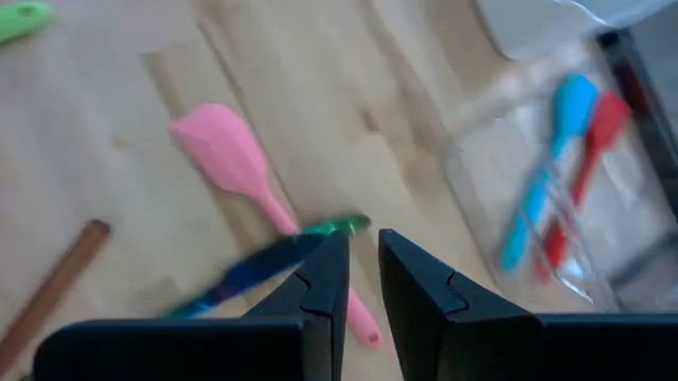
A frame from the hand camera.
(1) What's the range from the camera to the pink spatula seen at column 228, row 159? Reply in plain English.
Solution: Approximately 0.228 m.
(2) What's the range from the camera to the blue-green utensil seen at column 260, row 272? Reply in plain English.
Solution: I'd say 0.223 m.
(3) Find the real distance, not the image one, between the blue-green utensil seen at column 260, row 272 and the pink spatula seen at column 228, row 159. Reply in plain English.
Solution: They're about 0.077 m apart.
(4) I'm wondering how far the spot at column 235, row 134 is from the spot at column 91, row 105. Reply in plain English.
Solution: Around 0.087 m, point to point.
(5) For the spot at column 563, row 212 and the spot at column 48, row 184, which is farther from the camera? Reply in plain English.
Solution: That's the spot at column 563, row 212.
